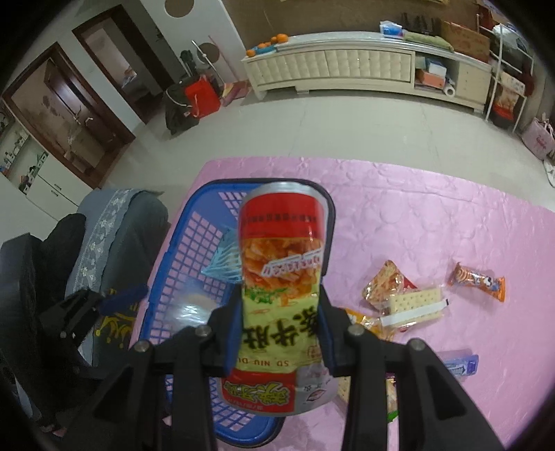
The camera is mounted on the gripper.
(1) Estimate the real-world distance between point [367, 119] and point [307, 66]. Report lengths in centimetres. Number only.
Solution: 52.5
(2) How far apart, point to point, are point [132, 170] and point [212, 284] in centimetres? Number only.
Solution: 192.5
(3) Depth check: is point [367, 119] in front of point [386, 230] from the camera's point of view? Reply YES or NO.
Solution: NO.
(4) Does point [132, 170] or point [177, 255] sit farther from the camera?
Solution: point [132, 170]
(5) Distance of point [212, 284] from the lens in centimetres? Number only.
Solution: 28.9
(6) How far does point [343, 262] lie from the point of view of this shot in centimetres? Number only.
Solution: 27.3
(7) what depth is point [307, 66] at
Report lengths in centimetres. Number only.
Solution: 100.7
